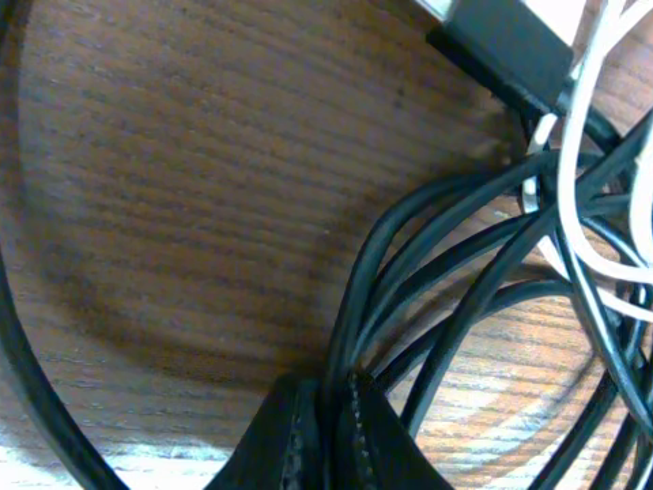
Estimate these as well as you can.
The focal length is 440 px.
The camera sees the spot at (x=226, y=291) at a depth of 3 in.
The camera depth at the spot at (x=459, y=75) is 4 in.
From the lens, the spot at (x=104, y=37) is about 3 in away.
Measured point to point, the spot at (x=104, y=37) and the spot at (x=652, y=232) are 5 in apart.
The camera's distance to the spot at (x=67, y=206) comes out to 3 in.
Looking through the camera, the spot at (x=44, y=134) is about 3 in away.
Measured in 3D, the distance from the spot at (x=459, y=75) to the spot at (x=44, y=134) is 3 in.
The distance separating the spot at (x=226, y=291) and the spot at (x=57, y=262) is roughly 1 in.
